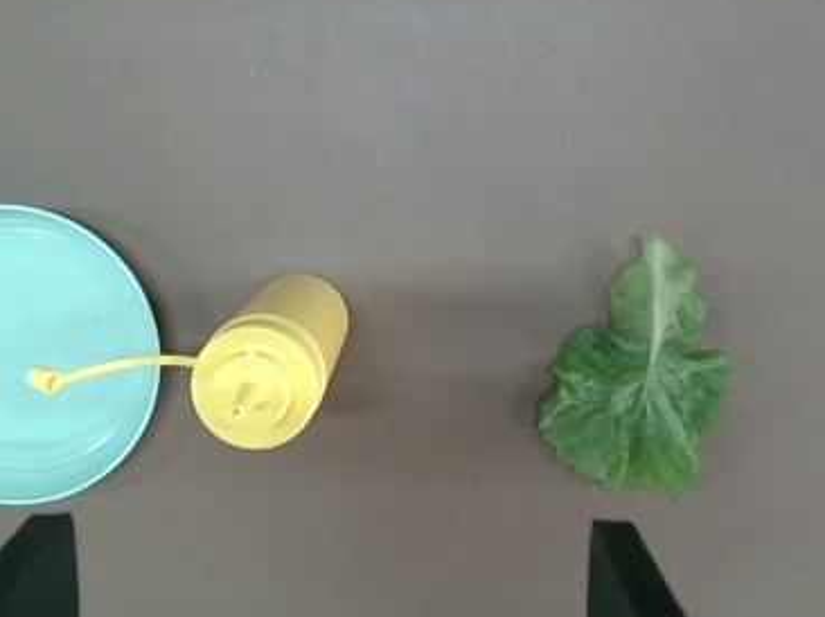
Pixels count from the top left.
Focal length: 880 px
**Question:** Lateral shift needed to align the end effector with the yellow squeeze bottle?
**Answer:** About 2.0 in to the left, I think.

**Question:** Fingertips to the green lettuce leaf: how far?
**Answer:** The fingertips are 17.1 in from the green lettuce leaf.

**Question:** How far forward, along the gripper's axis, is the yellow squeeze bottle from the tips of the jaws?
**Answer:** About 9.5 in.

